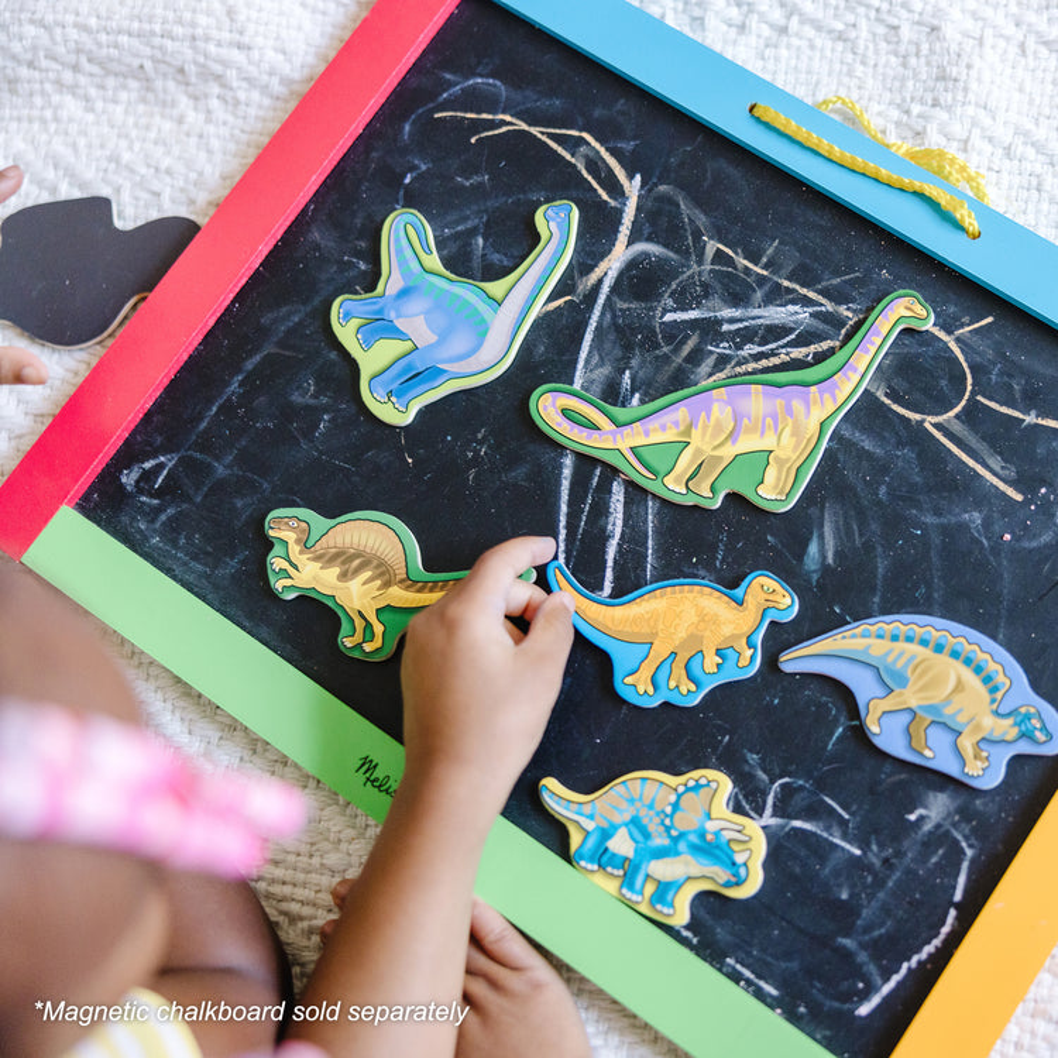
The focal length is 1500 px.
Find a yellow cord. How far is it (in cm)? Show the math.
Pixel: (885, 175)
Endpoints: (755, 105), (986, 201)
Span in pixels = sqrt((986 - 755)^2 + (201 - 105)^2) = 250 px
Real span ≈ 9.3 cm
Depth = focal length * real span / span in pixels = 1500 * 9.3 / 250 = 55.8 cm
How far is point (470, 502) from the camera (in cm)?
55.1
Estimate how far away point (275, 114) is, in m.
0.603
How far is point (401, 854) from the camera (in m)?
0.508
